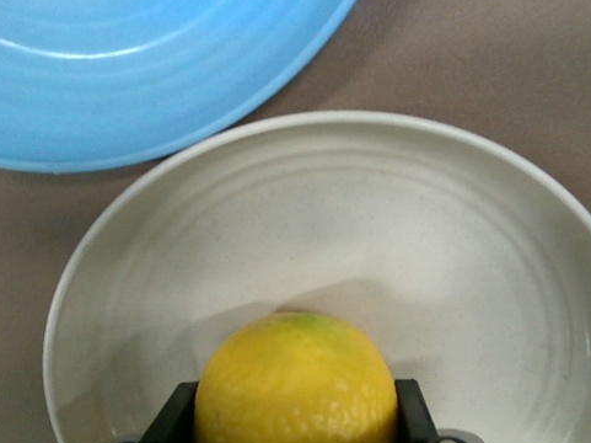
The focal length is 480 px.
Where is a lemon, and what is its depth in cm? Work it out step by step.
Position in the image: (297, 401)
Opposite edges: (195, 415), (396, 415)
Apparent size = 396 - 195 = 201 px
Real size ≈ 5.7 cm
Depth = focal length * real size / apparent size = 480 * 5.7 / 201 = 13.6 cm
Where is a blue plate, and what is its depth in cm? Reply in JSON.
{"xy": [96, 47], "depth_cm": 14.9}
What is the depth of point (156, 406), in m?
0.18
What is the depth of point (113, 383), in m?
0.17
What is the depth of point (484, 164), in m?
0.15
